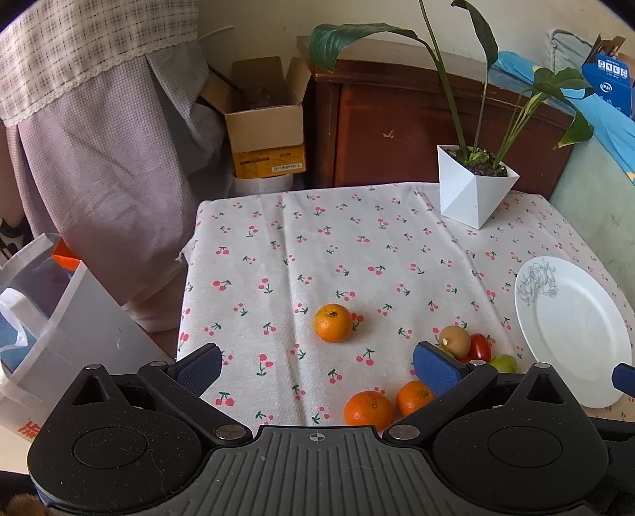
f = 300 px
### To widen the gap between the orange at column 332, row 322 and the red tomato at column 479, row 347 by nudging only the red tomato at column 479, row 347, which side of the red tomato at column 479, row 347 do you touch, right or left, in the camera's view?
left

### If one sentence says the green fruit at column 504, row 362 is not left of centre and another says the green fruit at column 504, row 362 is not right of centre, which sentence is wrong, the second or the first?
the second

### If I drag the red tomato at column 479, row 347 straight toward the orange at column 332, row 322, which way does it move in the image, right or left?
left

